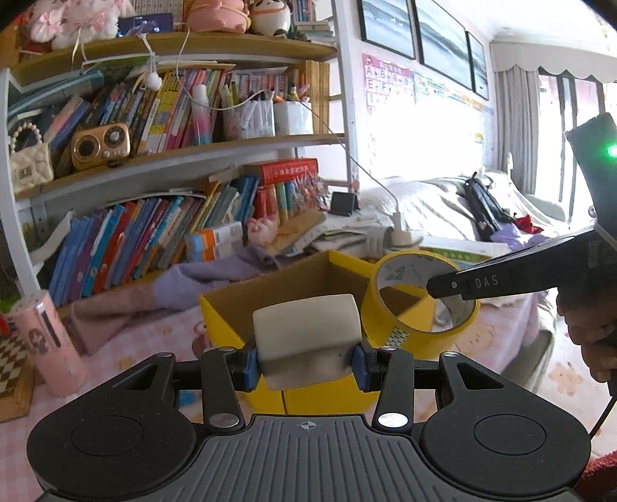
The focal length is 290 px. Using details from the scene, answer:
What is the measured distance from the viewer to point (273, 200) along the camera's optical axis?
0.854 metres

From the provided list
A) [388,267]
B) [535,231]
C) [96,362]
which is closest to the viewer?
[388,267]

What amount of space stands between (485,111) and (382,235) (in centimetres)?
283.4

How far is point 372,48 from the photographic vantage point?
1.172 m

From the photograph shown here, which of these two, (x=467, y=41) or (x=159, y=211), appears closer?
(x=159, y=211)

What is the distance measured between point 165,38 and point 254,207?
53.8cm

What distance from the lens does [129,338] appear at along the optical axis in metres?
0.471

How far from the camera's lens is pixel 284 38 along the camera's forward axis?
60.8 cm

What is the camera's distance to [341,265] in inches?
18.72

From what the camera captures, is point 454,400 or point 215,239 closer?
point 454,400

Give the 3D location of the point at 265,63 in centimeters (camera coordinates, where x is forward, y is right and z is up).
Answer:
(70.4, -13.3, 61.1)

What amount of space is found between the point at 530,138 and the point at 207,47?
3590 mm

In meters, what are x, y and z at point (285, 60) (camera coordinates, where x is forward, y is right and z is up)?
(0.737, -0.076, 0.650)

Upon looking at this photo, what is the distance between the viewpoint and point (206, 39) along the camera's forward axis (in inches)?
19.62

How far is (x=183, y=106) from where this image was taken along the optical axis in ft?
1.932

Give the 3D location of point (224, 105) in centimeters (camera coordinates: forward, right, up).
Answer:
(63.0, -21.7, 40.8)

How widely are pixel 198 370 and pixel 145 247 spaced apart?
663 millimetres

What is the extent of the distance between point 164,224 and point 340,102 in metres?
0.666

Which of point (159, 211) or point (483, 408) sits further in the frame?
point (159, 211)

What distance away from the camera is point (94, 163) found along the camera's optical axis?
0.447m

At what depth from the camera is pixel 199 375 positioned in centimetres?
8.6

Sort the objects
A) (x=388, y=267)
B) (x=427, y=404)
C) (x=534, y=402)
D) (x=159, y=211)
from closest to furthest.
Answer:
(x=534, y=402) → (x=388, y=267) → (x=427, y=404) → (x=159, y=211)

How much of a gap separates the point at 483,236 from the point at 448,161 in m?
0.672
